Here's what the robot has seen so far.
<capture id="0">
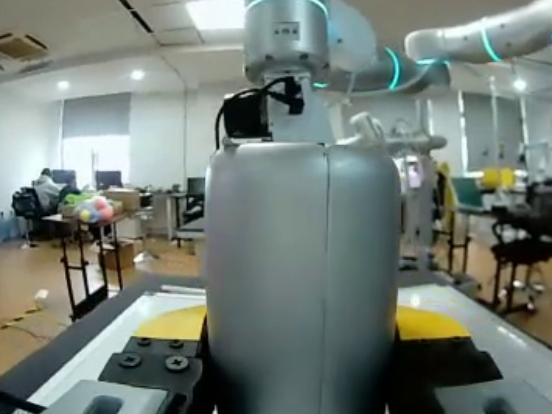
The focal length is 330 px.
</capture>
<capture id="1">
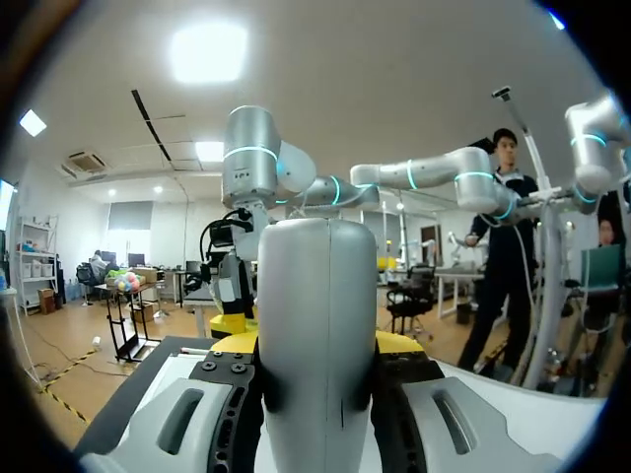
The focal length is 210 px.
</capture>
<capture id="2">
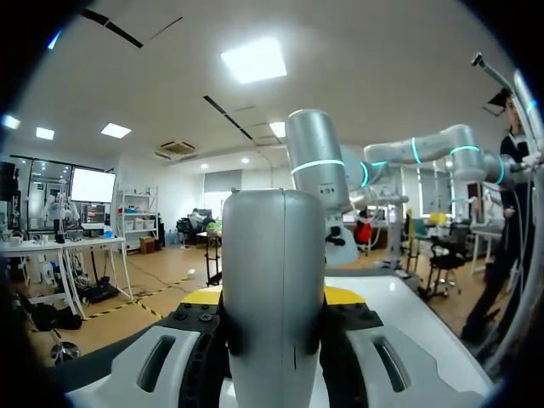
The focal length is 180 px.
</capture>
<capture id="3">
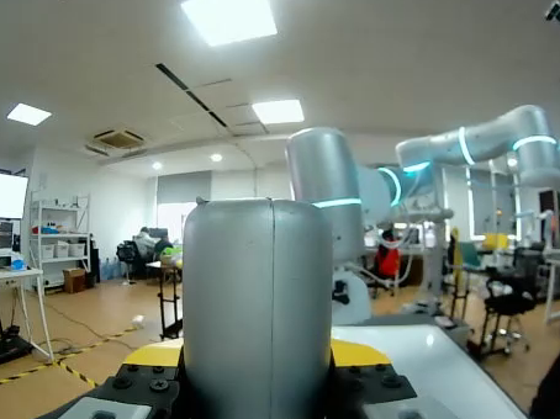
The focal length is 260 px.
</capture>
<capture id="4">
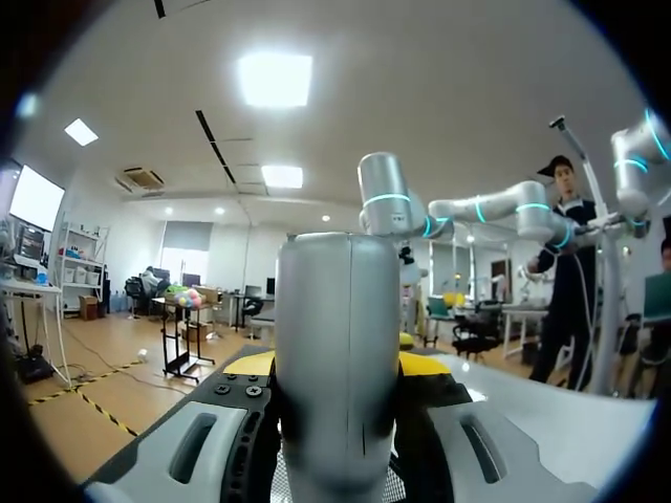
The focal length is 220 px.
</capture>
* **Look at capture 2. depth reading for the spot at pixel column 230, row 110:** 2.4 m
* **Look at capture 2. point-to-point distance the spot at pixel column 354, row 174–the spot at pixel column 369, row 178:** 0.3 m
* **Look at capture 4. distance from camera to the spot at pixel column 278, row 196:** 3.8 m
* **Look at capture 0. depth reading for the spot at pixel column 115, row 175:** 4.5 m
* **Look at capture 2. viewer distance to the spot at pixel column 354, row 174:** 0.4 m
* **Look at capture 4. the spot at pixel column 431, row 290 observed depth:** 5.0 m
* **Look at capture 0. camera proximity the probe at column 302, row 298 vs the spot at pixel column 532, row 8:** The probe at column 302, row 298
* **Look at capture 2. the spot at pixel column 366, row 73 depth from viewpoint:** 1.5 m
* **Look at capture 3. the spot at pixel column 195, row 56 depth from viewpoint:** 2.0 m
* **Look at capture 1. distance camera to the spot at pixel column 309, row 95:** 1.7 m
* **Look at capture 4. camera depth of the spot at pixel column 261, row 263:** 4.7 m
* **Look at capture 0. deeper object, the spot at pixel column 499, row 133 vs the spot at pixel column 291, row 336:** The spot at pixel column 499, row 133
